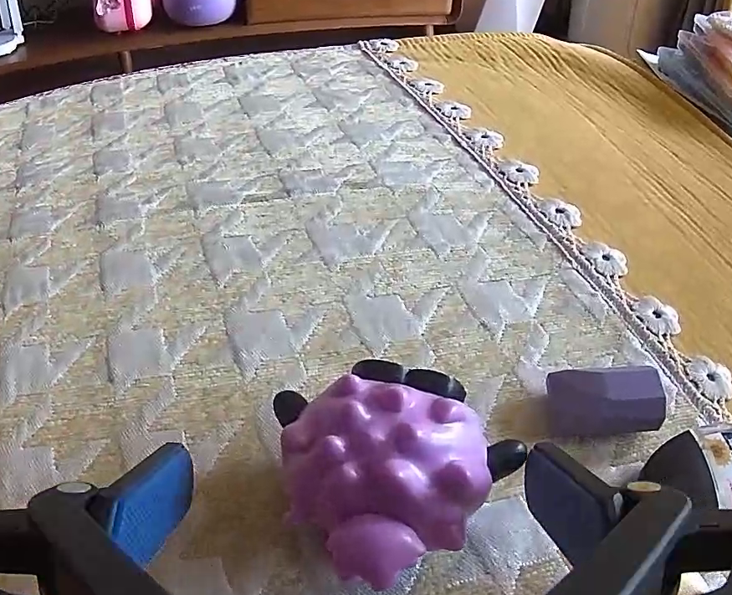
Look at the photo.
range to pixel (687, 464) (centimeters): 16
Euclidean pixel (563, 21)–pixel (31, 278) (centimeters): 176
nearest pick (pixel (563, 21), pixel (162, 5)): pixel (162, 5)
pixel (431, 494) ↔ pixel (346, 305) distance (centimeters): 11
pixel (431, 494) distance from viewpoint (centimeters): 13
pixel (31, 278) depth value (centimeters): 23
